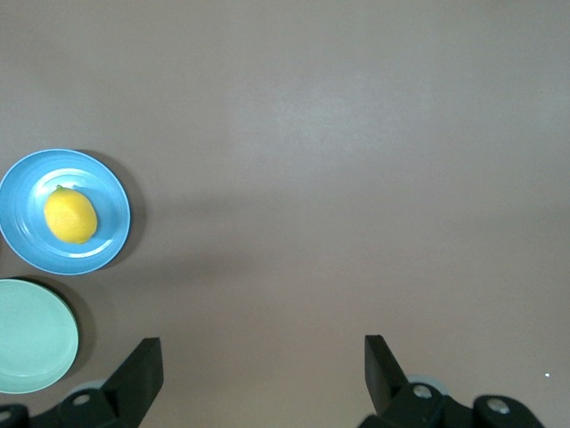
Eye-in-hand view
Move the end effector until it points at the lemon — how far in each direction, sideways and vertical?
Left 11.6 inches, then up 0.9 inches.
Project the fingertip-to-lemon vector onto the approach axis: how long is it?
13.0 inches.
